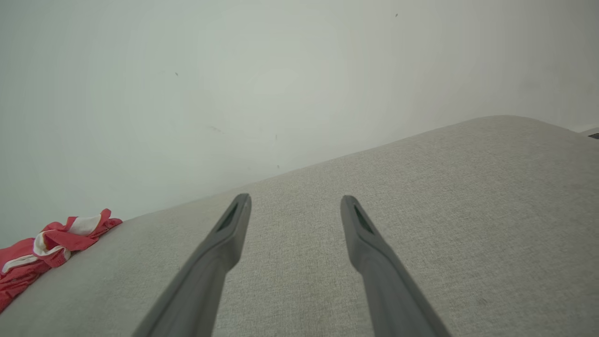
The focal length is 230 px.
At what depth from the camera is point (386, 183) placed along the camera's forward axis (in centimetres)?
29.1

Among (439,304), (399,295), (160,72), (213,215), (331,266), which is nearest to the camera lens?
(399,295)

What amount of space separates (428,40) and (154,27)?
63.4 centimetres

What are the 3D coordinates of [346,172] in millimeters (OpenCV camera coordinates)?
(74, 7, 347)

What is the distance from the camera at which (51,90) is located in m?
0.59

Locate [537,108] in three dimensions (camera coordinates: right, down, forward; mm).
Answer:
(654, -161, 595)

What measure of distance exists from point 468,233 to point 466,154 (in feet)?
0.48

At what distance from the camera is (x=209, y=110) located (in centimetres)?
61.2

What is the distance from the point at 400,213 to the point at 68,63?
32.17 inches

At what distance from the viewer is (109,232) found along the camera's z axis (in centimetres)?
44.9

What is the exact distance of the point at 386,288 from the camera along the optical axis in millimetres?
64

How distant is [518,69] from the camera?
1.800ft

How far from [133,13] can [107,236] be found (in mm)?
485

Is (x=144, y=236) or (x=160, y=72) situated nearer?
(x=144, y=236)

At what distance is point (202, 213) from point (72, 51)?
1.848ft

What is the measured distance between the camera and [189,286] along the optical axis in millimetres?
63

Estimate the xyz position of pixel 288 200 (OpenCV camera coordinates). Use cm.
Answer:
(-1.3, 4.6, 32.5)

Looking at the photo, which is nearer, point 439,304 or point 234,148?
point 439,304

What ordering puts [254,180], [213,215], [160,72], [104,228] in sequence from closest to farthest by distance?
[213,215]
[104,228]
[160,72]
[254,180]

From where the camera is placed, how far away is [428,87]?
0.58m

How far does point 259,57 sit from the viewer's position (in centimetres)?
54.8

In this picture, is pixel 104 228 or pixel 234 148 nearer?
pixel 104 228

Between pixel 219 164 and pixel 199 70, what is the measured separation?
0.863 ft
